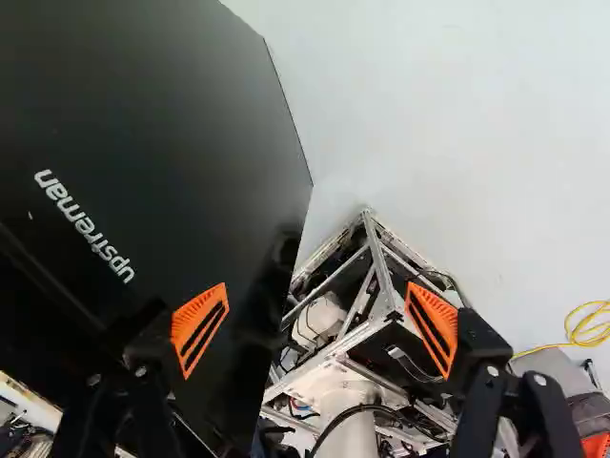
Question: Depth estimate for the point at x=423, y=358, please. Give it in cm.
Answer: 49.7 centimeters.

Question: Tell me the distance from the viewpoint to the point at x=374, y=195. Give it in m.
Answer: About 0.862 meters.

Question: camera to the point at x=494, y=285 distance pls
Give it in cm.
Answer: The depth is 102.9 centimeters.

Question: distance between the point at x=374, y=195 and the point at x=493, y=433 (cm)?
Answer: That's roughly 83.2 centimeters.

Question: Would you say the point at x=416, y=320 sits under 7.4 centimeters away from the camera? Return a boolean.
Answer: False

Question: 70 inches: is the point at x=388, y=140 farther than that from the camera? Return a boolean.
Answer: False

